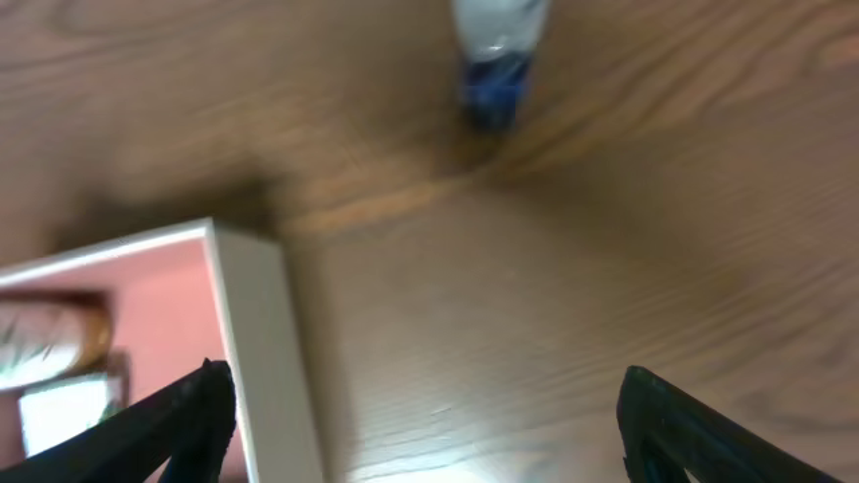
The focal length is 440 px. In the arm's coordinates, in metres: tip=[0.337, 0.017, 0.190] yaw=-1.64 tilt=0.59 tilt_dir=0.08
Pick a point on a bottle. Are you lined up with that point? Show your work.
Bottle: pixel (499, 24)
Spot straight below the gripper: (456, 338)
Offset right in the image ≈ 0.025 m
Offset up in the image ≈ 0.152 m
Image right, in the arm's axes = (cos(yaw), sin(yaw)) = (cos(-1.64), sin(-1.64)) = (-0.069, -0.998)
Image up, in the arm's axes = (-sin(yaw), cos(yaw)) = (0.998, -0.069)
Move = offset right * image right + offset up * image up = 0.025 * (-0.069, -0.998) + 0.152 * (0.998, -0.069) = (0.150, -0.035) m
New position = tip + move = (0.337, 0.017) + (0.150, -0.035) = (0.487, -0.018) m
Length of the move = sqrt(0.150^2 + (-0.035)^2) = 0.154 m
Lined up (within 0.02 m)? 0.154 >= 0.02, so no
